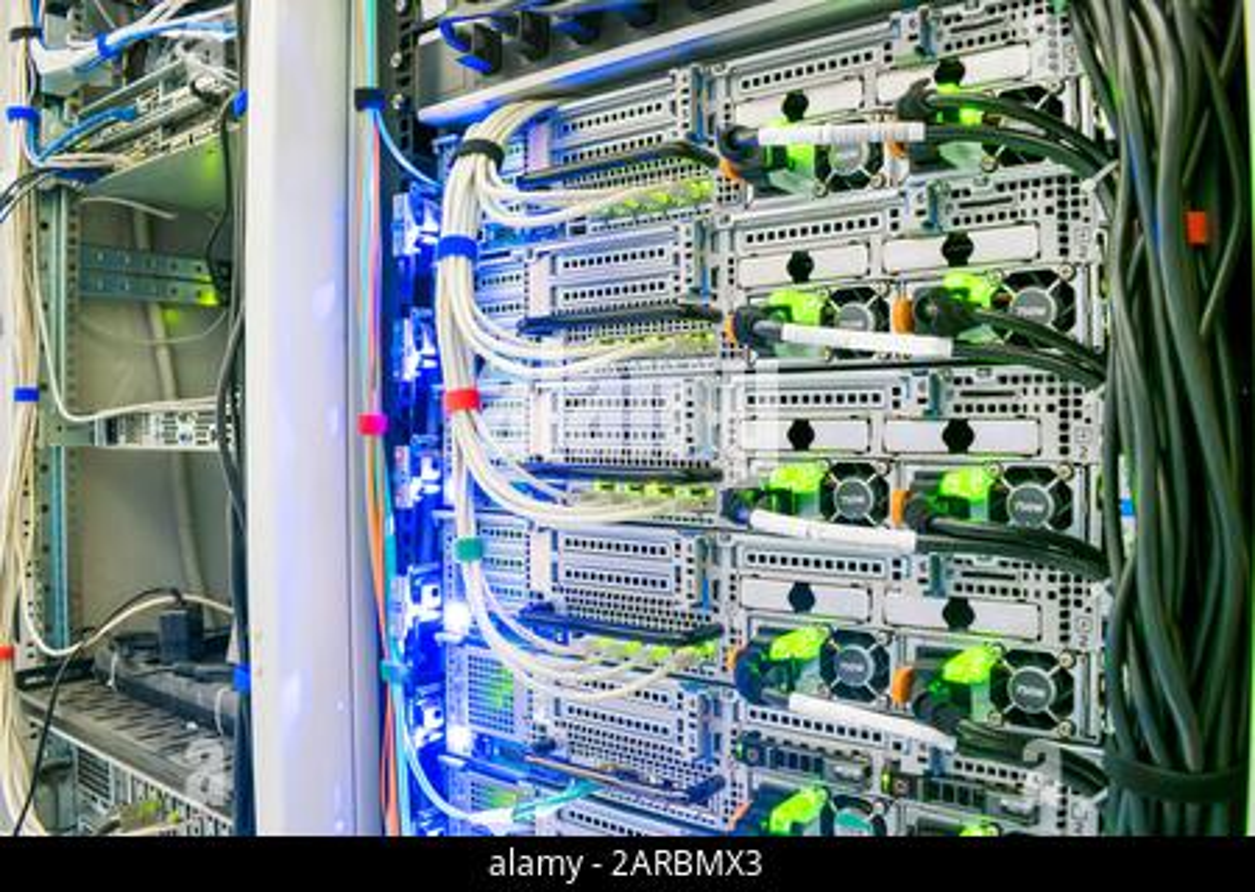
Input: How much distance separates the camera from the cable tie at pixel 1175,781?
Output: 50.2 cm
